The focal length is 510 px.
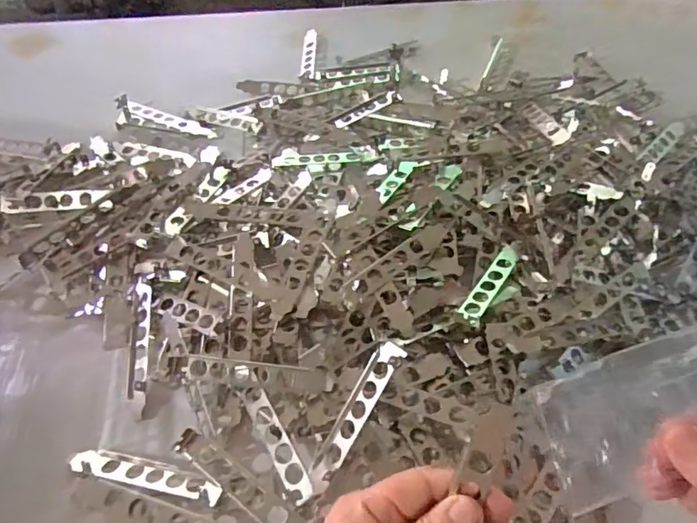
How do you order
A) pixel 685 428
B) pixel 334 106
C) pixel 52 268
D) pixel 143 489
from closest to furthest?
pixel 685 428 < pixel 143 489 < pixel 52 268 < pixel 334 106

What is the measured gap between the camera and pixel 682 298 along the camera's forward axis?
0.450 m

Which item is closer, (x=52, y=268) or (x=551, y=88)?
(x=52, y=268)

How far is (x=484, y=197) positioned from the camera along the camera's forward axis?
1.595 ft

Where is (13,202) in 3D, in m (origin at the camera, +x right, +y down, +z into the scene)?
(-0.326, -0.058, 0.500)

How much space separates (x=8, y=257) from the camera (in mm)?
494

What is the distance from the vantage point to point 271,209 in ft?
1.590

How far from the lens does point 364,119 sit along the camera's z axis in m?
0.587

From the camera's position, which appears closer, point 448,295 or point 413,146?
point 448,295

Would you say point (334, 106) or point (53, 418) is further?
point (334, 106)

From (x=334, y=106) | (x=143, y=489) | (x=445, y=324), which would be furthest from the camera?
(x=334, y=106)

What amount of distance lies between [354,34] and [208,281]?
0.456 meters

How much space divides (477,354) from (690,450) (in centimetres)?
16.2

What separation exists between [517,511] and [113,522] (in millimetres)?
272

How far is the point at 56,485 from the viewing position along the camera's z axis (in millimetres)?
355

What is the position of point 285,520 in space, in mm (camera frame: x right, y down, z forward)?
(-41, 167, 330)

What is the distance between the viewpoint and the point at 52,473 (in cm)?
35.9

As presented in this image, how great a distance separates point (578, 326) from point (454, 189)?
0.162 metres

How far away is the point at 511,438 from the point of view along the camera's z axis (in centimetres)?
36.3

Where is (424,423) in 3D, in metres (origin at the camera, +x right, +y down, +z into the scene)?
(0.057, 0.121, 0.382)

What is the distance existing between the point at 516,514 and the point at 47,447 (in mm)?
331

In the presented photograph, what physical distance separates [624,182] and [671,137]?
10.3cm

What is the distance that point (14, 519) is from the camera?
334 millimetres
